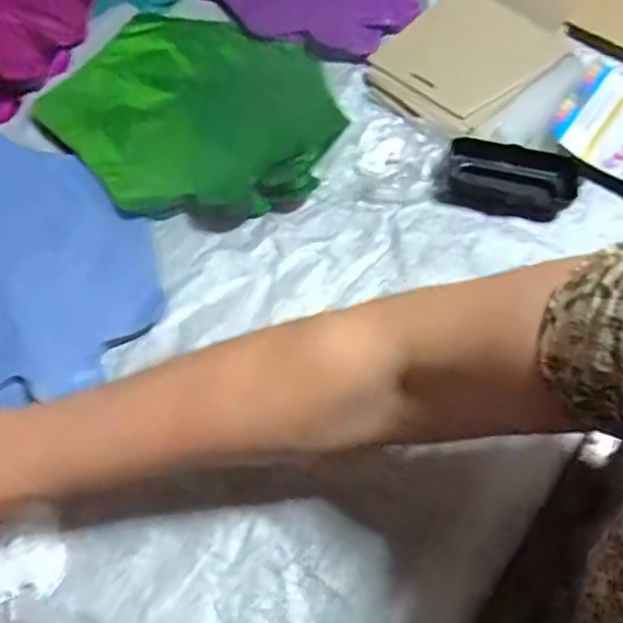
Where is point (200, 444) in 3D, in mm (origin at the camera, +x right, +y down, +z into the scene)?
(-53, 64, 279)

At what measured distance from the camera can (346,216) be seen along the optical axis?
19.20 inches

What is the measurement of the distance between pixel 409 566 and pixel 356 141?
13.12 inches

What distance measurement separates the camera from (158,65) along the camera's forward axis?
1.815 feet

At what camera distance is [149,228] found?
1.537ft

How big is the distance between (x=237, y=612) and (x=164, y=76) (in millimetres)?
457

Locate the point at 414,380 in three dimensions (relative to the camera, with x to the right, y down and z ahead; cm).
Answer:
(4.9, 3.3, 27.8)

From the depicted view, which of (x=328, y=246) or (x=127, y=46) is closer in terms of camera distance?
(x=328, y=246)

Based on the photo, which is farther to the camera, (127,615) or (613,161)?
(613,161)

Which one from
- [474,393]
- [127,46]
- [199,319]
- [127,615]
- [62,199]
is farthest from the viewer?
[127,46]

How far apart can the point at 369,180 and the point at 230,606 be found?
34.1 centimetres

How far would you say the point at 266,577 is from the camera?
0.350 m

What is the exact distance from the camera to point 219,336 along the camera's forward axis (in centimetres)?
42.8

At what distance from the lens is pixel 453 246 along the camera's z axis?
48.5 centimetres

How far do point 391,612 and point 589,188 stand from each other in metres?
0.383

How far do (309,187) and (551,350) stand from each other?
297mm

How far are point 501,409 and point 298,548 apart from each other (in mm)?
164

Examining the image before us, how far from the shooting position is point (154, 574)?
1.143 feet

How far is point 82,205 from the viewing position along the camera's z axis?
1.556 feet

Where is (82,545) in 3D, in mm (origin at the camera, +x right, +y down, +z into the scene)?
(-137, 140, 350)

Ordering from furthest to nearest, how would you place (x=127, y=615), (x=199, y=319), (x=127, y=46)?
(x=127, y=46) > (x=199, y=319) > (x=127, y=615)

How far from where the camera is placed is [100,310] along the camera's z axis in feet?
1.411

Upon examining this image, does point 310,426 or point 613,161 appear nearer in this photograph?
point 310,426
